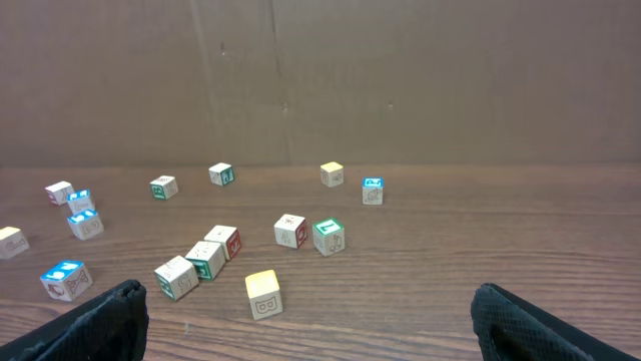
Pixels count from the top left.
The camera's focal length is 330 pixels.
Should the trio at (x=205, y=260) be moved right or left so that it lands in the horizontal middle of the photo?

right

Judging by the picture, is the gripper right of the yellow cube at (x=262, y=294) or left of it?

right

